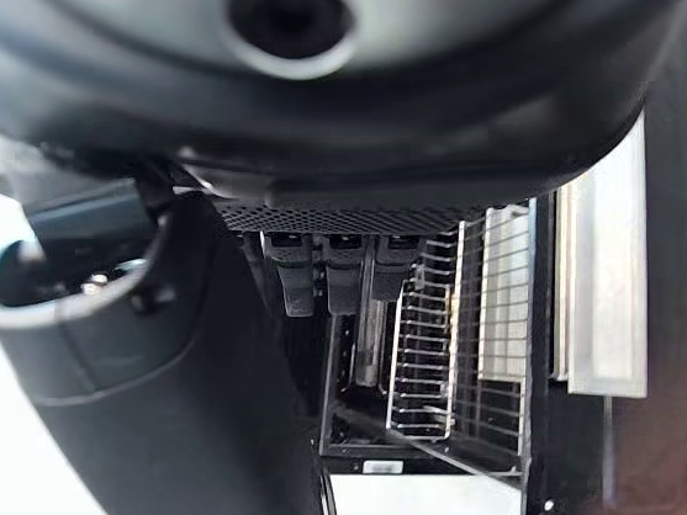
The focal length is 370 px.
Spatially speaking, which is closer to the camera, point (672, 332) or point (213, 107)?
point (213, 107)

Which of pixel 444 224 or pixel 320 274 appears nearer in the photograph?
pixel 444 224

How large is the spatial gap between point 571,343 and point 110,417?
0.824 ft

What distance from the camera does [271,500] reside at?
2.79 inches

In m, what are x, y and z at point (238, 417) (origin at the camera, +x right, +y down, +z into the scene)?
(-0.018, 0.027, 0.062)

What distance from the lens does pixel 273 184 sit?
65mm

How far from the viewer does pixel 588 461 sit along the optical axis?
0.229m

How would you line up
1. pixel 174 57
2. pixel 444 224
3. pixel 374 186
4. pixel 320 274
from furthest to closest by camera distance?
pixel 320 274 → pixel 444 224 → pixel 374 186 → pixel 174 57

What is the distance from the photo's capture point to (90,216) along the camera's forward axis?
5.2 centimetres

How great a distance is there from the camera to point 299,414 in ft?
0.277

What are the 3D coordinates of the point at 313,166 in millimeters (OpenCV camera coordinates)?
(-5, -15, 61)

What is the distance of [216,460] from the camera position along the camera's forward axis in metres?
0.060

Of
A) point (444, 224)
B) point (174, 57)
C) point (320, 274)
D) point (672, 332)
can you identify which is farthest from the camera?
point (672, 332)

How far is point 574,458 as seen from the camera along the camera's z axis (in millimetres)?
226

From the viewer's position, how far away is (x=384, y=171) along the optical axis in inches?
2.48

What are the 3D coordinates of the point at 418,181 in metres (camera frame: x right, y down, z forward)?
(0.013, -0.013, 0.066)

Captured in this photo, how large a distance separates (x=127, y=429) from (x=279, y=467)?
3.2cm

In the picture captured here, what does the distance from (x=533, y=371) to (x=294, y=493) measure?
0.202 m

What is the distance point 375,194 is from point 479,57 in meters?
0.027

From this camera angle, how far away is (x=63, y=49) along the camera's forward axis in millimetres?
44

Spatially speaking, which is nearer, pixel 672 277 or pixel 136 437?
pixel 136 437
